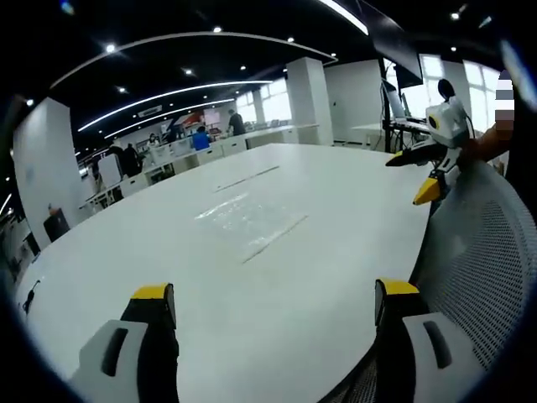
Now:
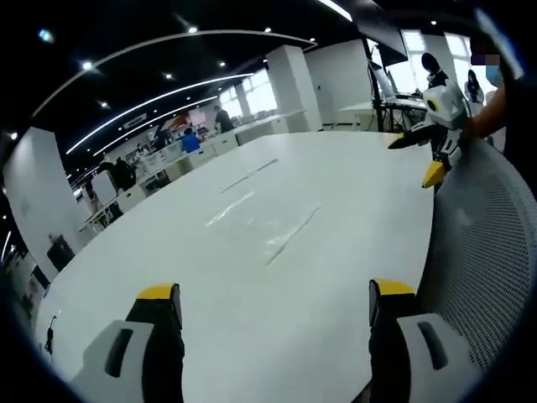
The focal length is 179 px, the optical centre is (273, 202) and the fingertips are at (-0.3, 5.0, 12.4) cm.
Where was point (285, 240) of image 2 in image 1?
[268, 242]
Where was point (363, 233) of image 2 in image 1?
[348, 244]
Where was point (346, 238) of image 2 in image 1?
[329, 247]
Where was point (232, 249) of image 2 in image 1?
[216, 244]
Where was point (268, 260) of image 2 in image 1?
[247, 258]
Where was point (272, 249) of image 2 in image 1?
[254, 249]
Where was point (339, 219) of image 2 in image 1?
[326, 228]
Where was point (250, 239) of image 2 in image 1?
[235, 237]
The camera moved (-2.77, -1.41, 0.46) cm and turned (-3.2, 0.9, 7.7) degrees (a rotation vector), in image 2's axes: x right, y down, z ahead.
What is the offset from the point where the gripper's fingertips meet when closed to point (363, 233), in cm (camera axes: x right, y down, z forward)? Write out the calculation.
Match in image 1: (348, 244)
Lens distortion: too large to triangulate
Depth ≈ 26.9 cm
Right of the camera ≈ 15.1 cm
Down from the camera ≈ 5.2 cm
Offset = (right, down, depth) − fingertips = (15.1, 5.2, 26.9) − (-0.3, 5.0, 12.4) = (15.4, 0.2, 14.5) cm
Would the fingertips close on that exact spot? no
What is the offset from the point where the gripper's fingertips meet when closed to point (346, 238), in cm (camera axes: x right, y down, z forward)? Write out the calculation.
Match in image 1: (329, 247)
Lens distortion: too large to triangulate
Depth ≈ 27.4 cm
Right of the camera ≈ 12.0 cm
Down from the camera ≈ 6.0 cm
Offset = (right, down, depth) − fingertips = (12.0, 6.0, 27.4) − (-0.3, 5.0, 12.4) = (12.3, 1.0, 15.0) cm
Would the fingertips close on that exact spot? no
